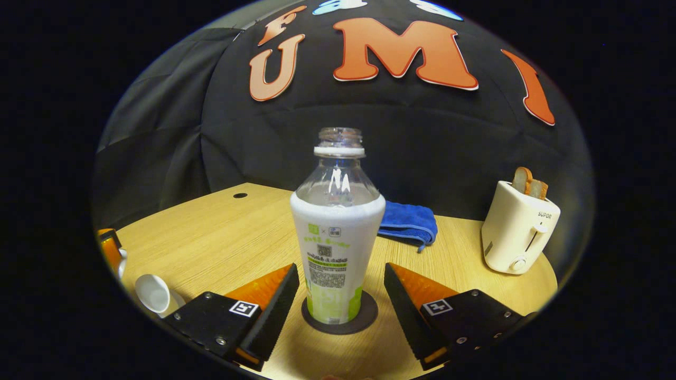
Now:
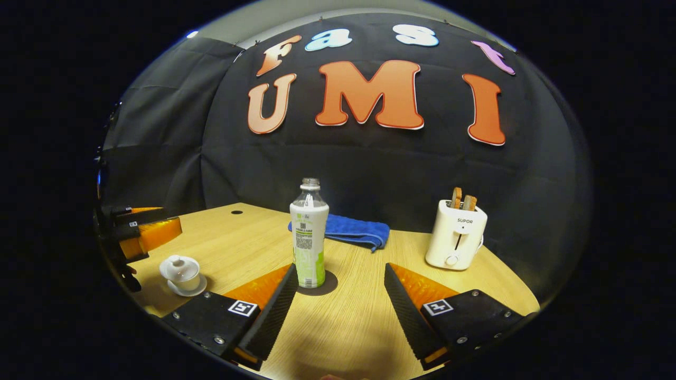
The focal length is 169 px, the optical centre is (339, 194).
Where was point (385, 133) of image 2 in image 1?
[430, 91]
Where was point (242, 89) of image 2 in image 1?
[243, 60]
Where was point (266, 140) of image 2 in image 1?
[271, 106]
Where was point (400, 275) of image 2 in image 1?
on the gripper
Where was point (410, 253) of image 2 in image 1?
[464, 251]
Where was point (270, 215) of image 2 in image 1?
[279, 197]
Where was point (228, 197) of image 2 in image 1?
[232, 178]
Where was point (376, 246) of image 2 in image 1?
[424, 244]
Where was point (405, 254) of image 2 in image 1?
[458, 253]
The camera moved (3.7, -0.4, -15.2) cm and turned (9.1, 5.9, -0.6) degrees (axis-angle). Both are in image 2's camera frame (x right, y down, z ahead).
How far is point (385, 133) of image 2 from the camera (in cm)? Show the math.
In image 1: (430, 91)
Lens distortion: too large to triangulate
Depth by eye ≈ 49.0 cm
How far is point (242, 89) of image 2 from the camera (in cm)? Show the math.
In image 1: (243, 60)
Lens distortion: too large to triangulate
Depth by eye ≈ 65.9 cm
